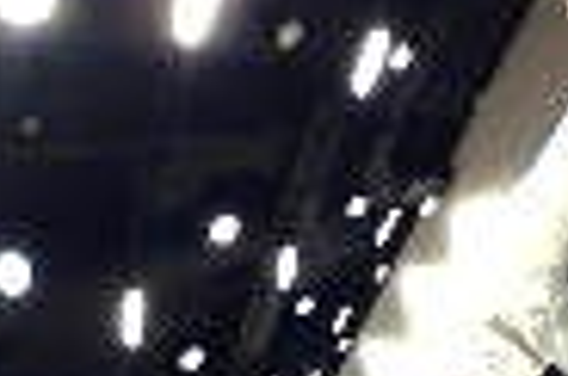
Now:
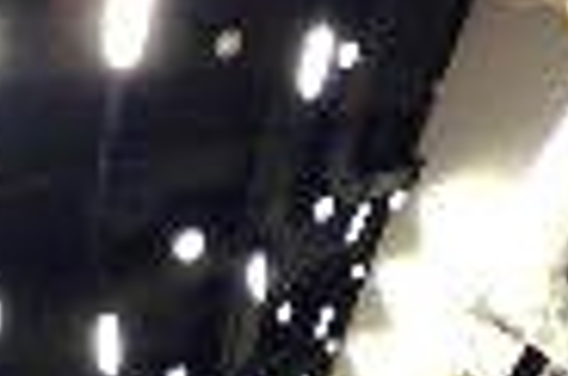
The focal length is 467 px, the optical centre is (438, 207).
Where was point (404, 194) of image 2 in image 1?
[436, 200]
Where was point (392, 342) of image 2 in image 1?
[407, 348]
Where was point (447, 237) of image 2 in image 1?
[474, 248]
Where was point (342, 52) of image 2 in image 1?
[396, 51]
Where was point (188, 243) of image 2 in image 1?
[224, 228]
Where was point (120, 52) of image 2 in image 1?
[175, 28]
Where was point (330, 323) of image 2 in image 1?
[347, 320]
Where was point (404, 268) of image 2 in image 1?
[428, 275]
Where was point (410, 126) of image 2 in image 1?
[451, 130]
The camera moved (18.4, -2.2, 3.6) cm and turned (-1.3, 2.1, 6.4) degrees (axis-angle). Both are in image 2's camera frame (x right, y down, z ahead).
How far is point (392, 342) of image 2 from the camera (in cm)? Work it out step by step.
Same point in image 1: (407, 348)
Lens distortion: small
Without the rotation = (407, 348) rotated by (1.3, -2.1, -6.4) degrees = (405, 340)
Parallax in x = 405 - 392 = 13 px
Pixels from centre = 405 - 438 = -33 px
Depth = (focal length · move right - pixels from centre · move ahead) / parallax = (467 · 18.4 - (-33) · 3.6) / 13 = (8592.8 - (-118.8)) / 13 = 8711.6 / 13 = 670.1 cm
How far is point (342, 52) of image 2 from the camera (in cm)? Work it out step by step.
Same point in image 1: (396, 51)
Lens distortion: too large to triangulate
Depth by eye ≈ 459.6 cm
